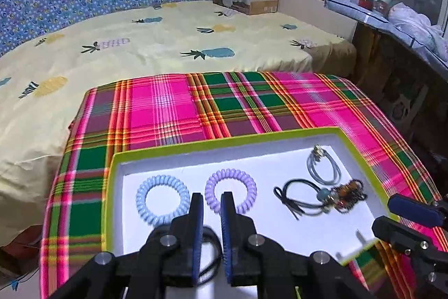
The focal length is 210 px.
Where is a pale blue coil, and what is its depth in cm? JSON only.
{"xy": [161, 180], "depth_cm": 20.8}
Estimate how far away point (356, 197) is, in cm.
19.2
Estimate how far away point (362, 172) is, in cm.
21.1
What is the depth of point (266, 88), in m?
0.360
